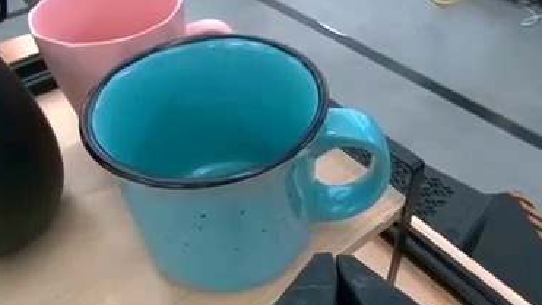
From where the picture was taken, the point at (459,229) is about 81cm away.
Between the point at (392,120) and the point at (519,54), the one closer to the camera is the point at (392,120).
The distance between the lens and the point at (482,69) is 235cm.
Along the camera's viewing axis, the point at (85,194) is 31cm out.
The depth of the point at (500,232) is 146cm.
